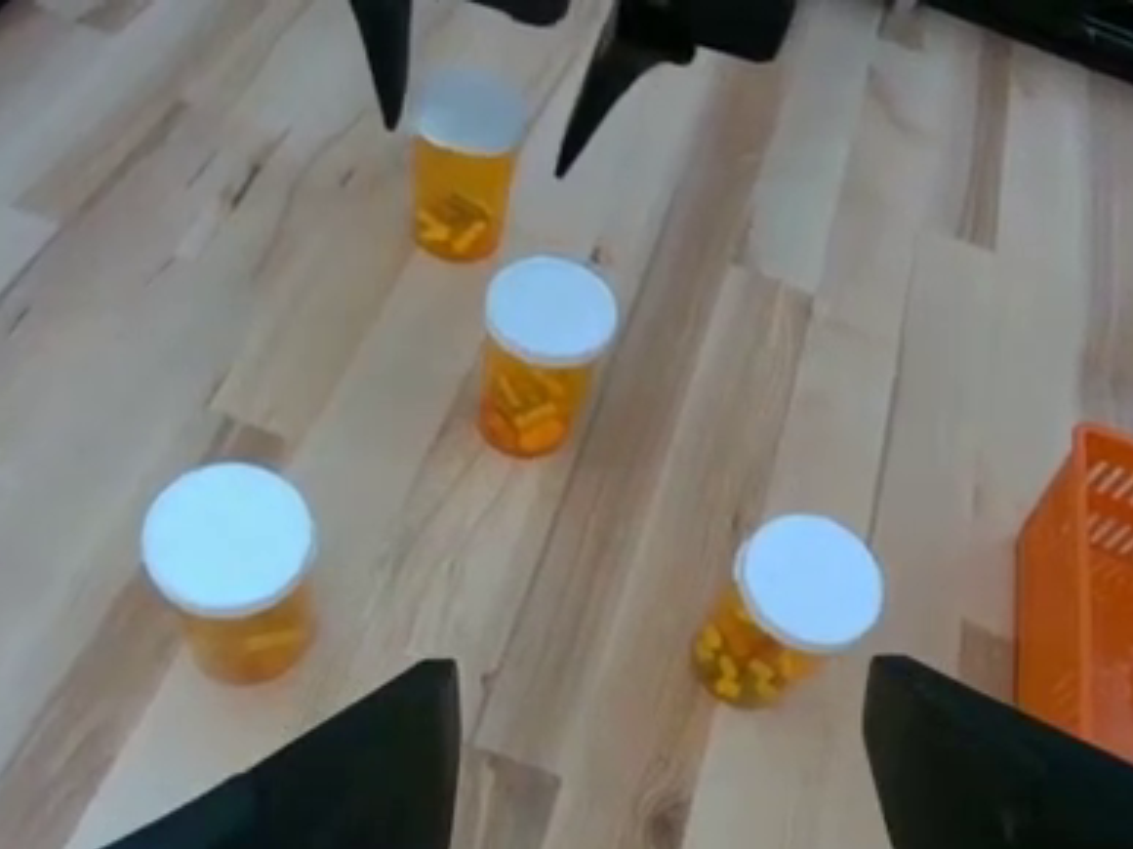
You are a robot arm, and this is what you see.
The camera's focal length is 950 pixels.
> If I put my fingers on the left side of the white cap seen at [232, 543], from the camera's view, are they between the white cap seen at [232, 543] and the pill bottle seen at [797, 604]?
no
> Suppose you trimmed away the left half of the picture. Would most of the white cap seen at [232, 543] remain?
no
